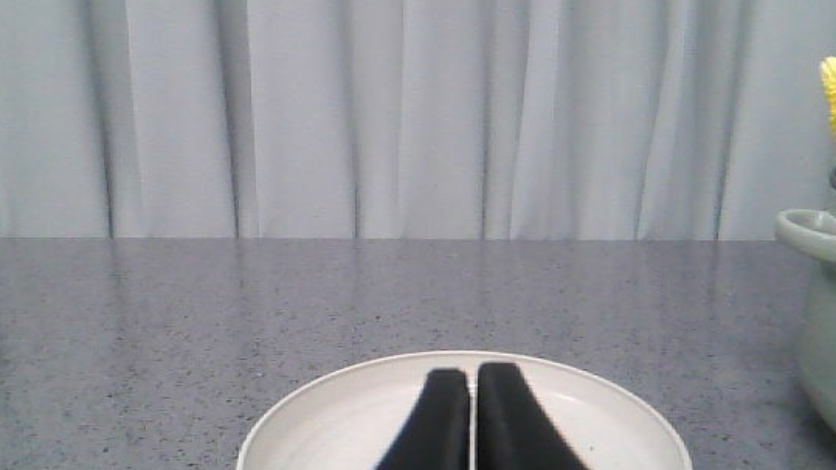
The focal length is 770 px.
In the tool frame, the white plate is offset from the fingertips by 2.8 inches left, 6.5 inches down and 8.1 inches forward.
